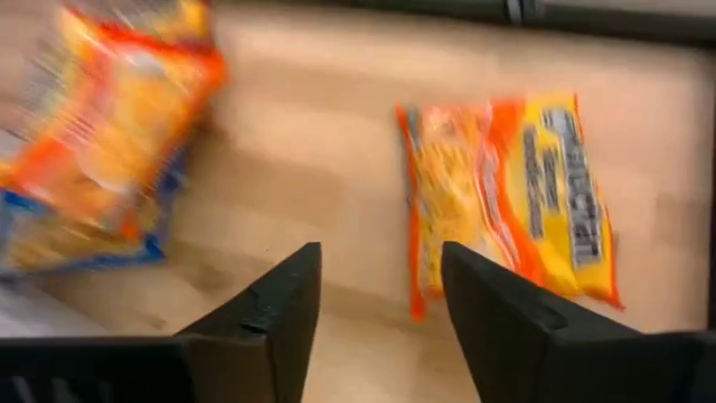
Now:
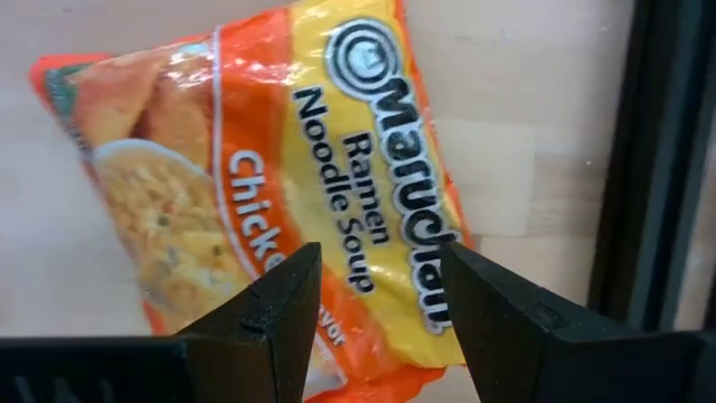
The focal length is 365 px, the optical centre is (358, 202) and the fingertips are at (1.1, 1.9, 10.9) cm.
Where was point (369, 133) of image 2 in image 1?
[556, 146]
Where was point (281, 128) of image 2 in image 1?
[511, 139]
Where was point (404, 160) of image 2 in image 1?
[573, 161]
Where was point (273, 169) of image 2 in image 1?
[503, 155]
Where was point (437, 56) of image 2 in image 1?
[595, 130]
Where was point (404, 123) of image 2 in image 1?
[574, 145]
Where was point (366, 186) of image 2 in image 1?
[550, 172]
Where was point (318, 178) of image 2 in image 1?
[524, 164]
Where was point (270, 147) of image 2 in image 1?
[505, 146]
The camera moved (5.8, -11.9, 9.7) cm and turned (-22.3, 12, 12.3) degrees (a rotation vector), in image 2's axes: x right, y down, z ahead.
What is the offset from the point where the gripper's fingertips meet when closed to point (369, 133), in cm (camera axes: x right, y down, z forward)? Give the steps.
In image 1: (556, 146)
Lens distortion: small
Corrected for the turn = (556, 146) rotated by (22.3, -12, -12.3) degrees = (456, -43)
Disparity in y = -43 - 133 = -176 px
Pixels from centre = -43 - 202 = -245 px
Depth = (focal length · move down - pixels from centre · move ahead) / disparity = (365 · (-11.9) - (-245) · 9.7) / (-176) = (-4343.5 - (-2376.5)) / (-176) = -1967 / (-176) = 11.2 cm
Right of the camera = (x - centre x) · depth / focal length = (369 - 358) · 11.2 / 365 = 0.3 cm
Down from the camera = (y - centre y) · depth / focal length = (133 - 202) · 11.2 / 365 = -2.1 cm
Offset = (right, down, depth) - fingertips = (0.3, -2.1, 11.2) - (1.1, 1.9, 10.9) = (-0.8, -4.0, 0.3) cm
Between the fingers? no
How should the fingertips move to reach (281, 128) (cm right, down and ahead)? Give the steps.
In image 1: (511, 139)
Lens distortion: small
Corrected for the turn = (511, 139) rotated by (22.3, -12, -12.3) degrees = (411, -45)
Disparity in y = -45 - 128 = -173 px
Pixels from centre = -45 - 202 = -247 px
Depth = (focal length · move down - pixels from centre · move ahead) / disparity = (365 · (-11.9) - (-247) · 9.7) / (-173) = (-4343.5 - (-2395.9)) / (-173) = -1947.6 / (-173) = 11.3 cm
Right of the camera = (x - centre x) · depth / focal length = (281 - 358) · 11.3 / 365 = -2.4 cm
Down from the camera = (y - centre y) · depth / focal length = (128 - 202) · 11.3 / 365 = -2.3 cm
Offset = (right, down, depth) - fingertips = (-2.4, -2.3, 11.3) - (1.1, 1.9, 10.9) = (-3.5, -4.2, 0.4) cm
Between the fingers? no
